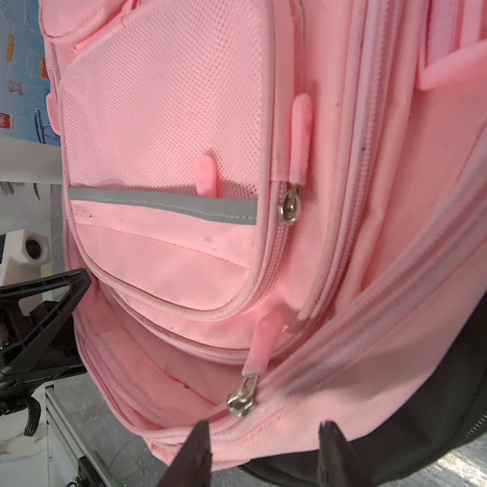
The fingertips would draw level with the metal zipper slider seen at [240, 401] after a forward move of 0.02 m.
